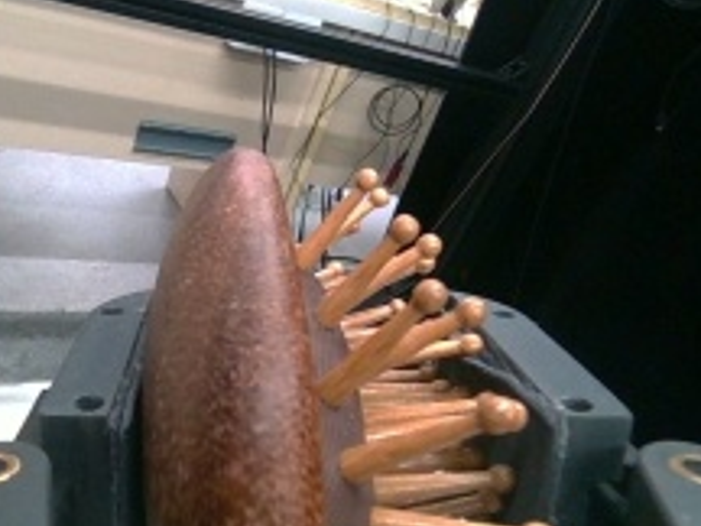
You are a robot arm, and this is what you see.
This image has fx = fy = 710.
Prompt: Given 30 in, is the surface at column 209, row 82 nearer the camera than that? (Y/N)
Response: N

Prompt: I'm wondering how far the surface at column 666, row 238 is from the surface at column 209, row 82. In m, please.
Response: Roughly 0.878 m.

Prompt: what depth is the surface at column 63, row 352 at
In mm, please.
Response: About 1305 mm from the camera.

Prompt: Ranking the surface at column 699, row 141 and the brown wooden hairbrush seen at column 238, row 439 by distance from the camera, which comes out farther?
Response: The surface at column 699, row 141 sits farther back.

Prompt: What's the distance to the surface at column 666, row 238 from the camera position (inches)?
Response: Looks like 53.2 in.

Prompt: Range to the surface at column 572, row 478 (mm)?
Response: 88 mm from the camera.

